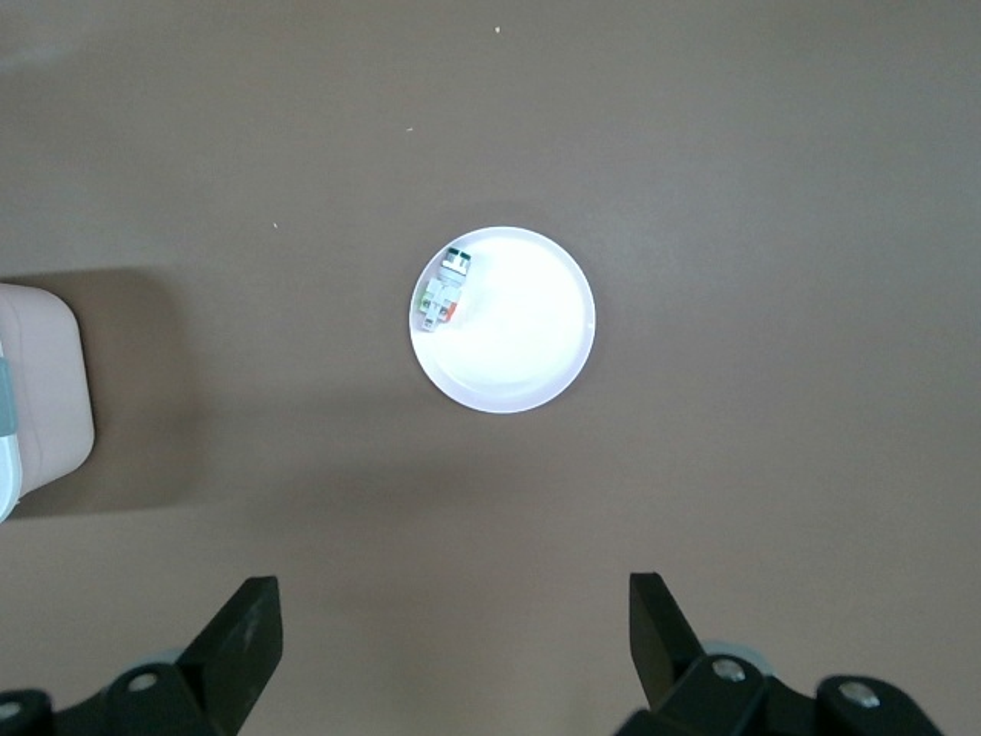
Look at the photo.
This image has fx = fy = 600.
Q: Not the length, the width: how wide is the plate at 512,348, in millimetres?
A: 183mm
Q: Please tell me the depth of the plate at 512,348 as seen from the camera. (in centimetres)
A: 60.7cm
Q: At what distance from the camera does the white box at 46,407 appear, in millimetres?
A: 544mm
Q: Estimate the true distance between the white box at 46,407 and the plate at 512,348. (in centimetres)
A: 44.1cm
